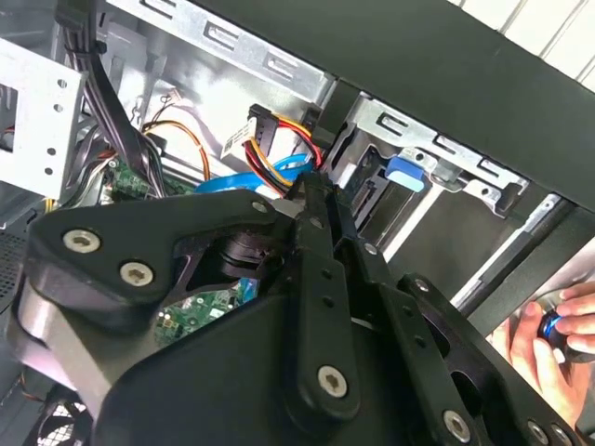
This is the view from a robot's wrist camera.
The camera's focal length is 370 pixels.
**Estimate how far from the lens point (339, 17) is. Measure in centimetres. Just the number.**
11.9

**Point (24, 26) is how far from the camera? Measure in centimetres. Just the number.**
14.5

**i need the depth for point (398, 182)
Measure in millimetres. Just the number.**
160

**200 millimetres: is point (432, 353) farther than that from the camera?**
no

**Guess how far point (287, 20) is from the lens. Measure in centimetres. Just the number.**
11.9

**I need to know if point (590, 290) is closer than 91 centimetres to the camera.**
yes

